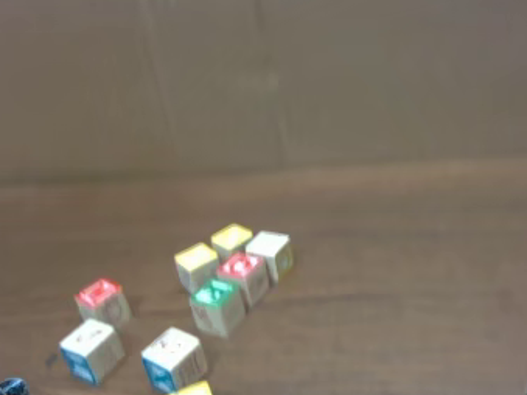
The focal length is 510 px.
Prompt: Could you tell me the width of the white block seen at <94, 352>?
Response: approximately 0.044 m

Prompt: depth of the white block seen at <94, 352>
Response: approximately 0.356 m

